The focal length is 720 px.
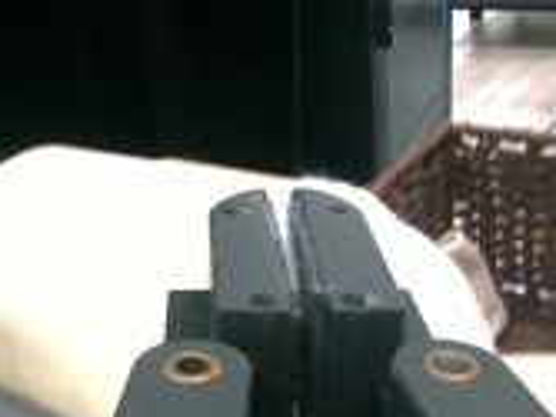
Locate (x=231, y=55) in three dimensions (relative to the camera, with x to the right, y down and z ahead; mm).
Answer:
(-109, -349, 1648)

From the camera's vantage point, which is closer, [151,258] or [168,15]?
[151,258]

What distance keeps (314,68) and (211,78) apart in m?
0.262

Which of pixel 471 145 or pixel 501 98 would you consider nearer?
pixel 471 145

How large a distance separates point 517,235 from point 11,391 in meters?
0.333

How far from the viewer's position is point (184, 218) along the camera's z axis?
1.811 feet

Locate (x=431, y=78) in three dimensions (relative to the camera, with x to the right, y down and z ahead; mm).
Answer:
(422, -362, 2060)

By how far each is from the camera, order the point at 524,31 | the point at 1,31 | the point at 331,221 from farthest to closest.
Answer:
1. the point at 524,31
2. the point at 1,31
3. the point at 331,221

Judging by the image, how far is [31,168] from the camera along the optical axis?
24.31 inches

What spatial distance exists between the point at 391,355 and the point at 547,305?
41.8 centimetres

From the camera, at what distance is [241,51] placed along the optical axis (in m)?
1.627

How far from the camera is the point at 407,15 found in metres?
1.787

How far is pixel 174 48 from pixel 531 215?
1329 mm

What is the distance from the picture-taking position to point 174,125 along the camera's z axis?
1723 millimetres

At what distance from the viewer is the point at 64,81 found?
60.36 inches

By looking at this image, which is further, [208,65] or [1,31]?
[208,65]

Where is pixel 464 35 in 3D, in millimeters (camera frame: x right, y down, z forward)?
(895, -840, 3590)

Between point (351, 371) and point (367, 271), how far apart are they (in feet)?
0.041

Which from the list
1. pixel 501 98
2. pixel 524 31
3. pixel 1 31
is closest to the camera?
pixel 1 31

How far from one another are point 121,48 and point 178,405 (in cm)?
164.8

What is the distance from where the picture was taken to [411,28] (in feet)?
5.978

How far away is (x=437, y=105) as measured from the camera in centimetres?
217.6

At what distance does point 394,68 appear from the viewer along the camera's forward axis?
176.8cm
